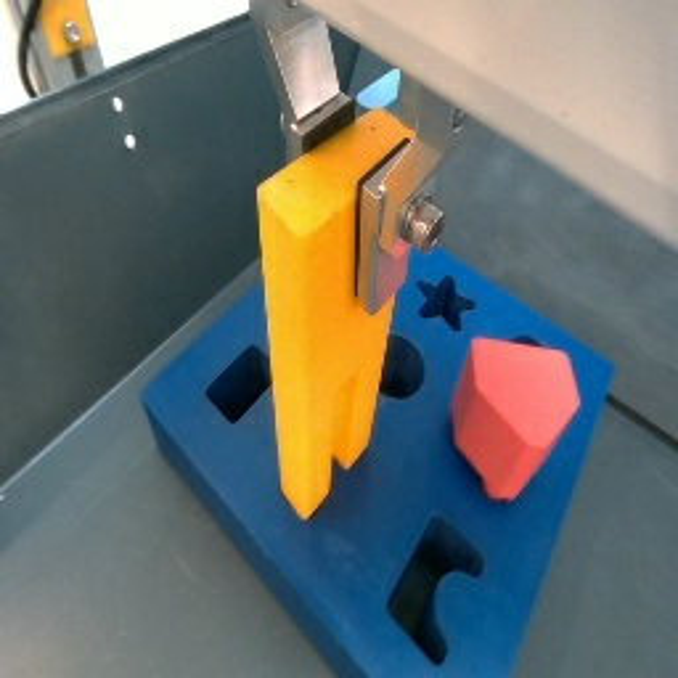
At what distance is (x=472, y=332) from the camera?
0.975 feet

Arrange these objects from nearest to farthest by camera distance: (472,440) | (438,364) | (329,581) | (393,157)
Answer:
(393,157), (329,581), (472,440), (438,364)

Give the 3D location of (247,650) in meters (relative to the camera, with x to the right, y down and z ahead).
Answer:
(-0.047, 0.132, 0.231)

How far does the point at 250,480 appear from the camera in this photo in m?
0.230

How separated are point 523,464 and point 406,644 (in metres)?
0.086

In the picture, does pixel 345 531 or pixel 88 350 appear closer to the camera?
pixel 345 531

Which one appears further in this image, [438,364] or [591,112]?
[438,364]

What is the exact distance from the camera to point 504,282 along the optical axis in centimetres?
36.8

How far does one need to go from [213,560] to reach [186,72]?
25.8cm

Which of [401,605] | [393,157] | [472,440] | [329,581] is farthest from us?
[401,605]

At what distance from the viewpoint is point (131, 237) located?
0.302 metres

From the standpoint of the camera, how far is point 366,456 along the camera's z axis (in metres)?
0.241

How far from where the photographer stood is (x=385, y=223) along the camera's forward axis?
0.118 meters

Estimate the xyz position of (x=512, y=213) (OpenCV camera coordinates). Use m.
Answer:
(0.161, -0.084, 0.365)

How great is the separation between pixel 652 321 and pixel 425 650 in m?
0.261

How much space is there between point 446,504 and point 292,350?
0.132 m

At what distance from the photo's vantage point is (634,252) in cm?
32.4

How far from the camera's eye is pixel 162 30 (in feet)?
1.159

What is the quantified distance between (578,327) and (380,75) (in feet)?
0.863

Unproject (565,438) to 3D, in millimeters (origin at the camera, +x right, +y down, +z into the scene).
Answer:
(146, 46, 255)

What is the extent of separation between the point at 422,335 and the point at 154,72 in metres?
0.234

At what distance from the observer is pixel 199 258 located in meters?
0.353
